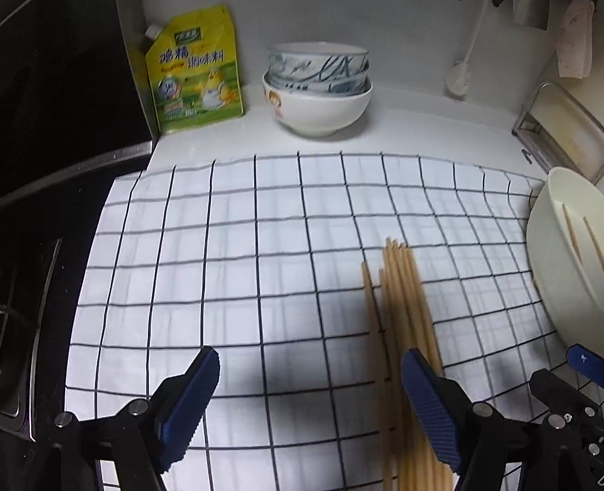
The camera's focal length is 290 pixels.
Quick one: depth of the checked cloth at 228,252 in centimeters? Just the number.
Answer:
24.9
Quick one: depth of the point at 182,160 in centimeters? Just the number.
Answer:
32.9
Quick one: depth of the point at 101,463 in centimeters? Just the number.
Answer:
13.0
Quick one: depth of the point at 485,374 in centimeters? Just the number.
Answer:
19.1
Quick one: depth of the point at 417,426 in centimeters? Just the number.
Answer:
16.7
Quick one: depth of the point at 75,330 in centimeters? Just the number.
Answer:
18.8
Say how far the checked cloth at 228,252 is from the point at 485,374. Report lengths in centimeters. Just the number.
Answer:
25.4
